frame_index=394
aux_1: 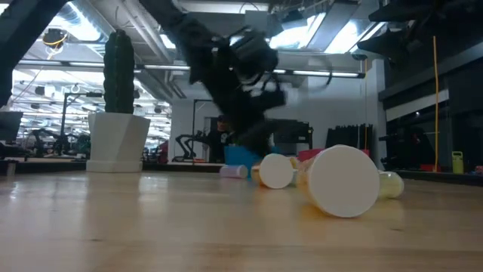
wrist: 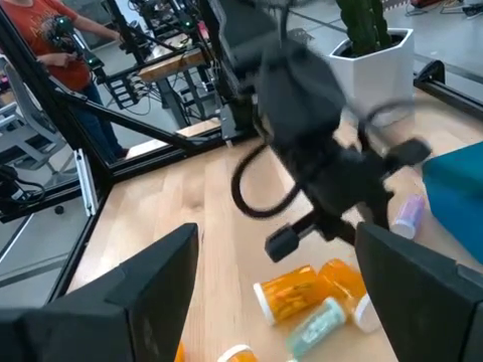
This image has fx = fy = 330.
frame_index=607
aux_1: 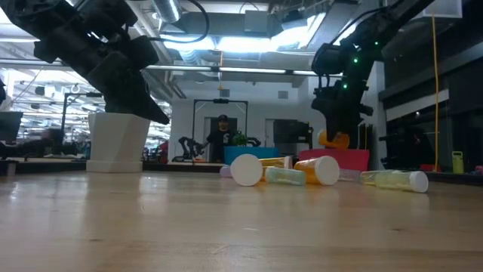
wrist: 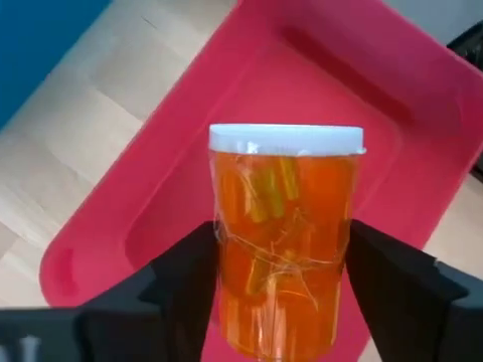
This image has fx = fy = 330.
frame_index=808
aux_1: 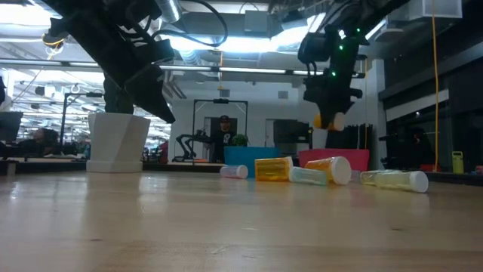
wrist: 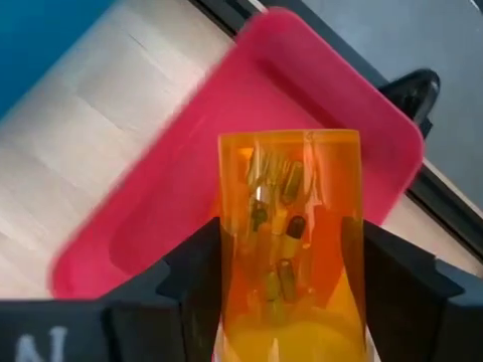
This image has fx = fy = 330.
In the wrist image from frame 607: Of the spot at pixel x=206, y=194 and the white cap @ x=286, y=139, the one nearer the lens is the white cap @ x=286, y=139.
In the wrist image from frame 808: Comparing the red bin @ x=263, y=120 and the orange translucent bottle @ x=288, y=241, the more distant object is the red bin.
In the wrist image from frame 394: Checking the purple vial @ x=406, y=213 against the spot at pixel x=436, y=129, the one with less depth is the purple vial @ x=406, y=213.
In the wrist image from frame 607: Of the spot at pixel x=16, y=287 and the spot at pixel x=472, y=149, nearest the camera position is the spot at pixel x=472, y=149.
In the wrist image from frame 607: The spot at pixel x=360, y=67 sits 7.5 inches from the camera.
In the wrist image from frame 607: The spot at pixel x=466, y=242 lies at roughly 8.1 inches from the camera.
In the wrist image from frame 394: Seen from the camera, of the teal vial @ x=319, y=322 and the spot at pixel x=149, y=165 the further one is the spot at pixel x=149, y=165.
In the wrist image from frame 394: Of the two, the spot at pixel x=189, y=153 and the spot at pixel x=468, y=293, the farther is the spot at pixel x=189, y=153.
